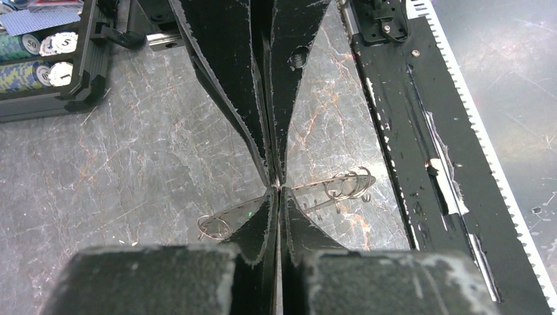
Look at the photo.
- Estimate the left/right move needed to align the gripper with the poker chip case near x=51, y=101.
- left 305 millimetres
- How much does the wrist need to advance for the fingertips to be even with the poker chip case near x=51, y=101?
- 219 millimetres
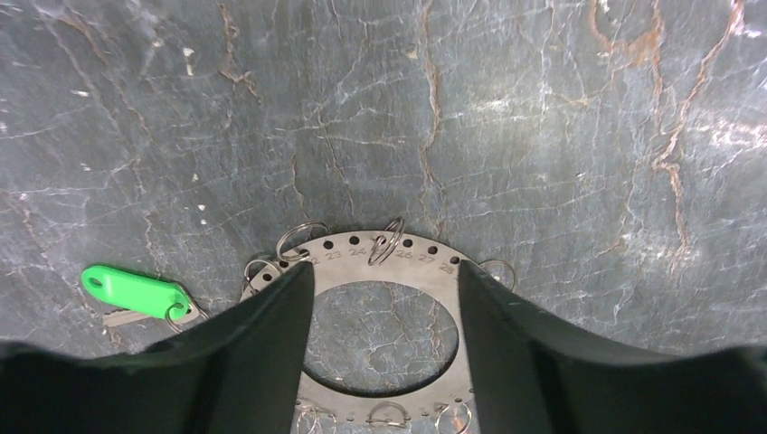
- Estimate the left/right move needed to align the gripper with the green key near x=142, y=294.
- left 113 millimetres
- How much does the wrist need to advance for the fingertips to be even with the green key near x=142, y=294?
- 8 millimetres
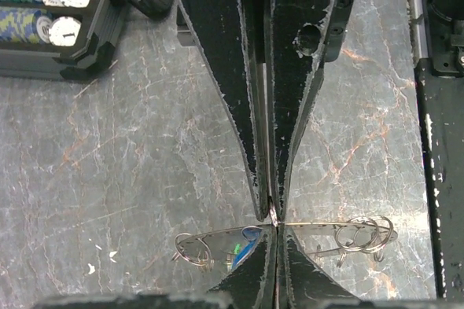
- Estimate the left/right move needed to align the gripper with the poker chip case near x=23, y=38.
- left 275 millimetres
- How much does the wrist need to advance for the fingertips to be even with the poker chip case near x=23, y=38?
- 277 millimetres
